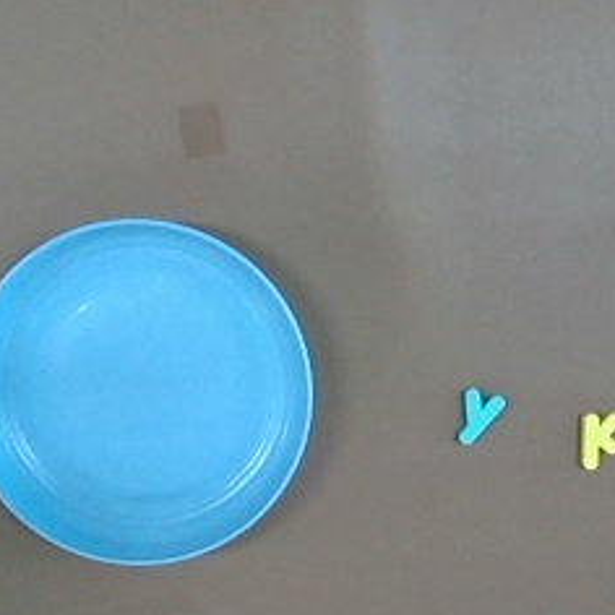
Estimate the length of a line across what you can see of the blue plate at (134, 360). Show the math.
Real size: about 19.8 cm
Opposite edges: (136, 220), (136, 564)
Size in the image = 564 - 220 = 344 px
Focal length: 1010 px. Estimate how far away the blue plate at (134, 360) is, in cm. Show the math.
Distance = focal length * real size / size in the image = 1010 * 19.8 / 344 = 58.1 cm
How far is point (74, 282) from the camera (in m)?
0.578
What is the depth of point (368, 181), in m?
0.587
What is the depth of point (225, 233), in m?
0.588
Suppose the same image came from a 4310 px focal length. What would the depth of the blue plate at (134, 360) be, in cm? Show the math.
Distance = focal length * real size / size in the image = 4310 * 19.8 / 344 = 248.1 cm
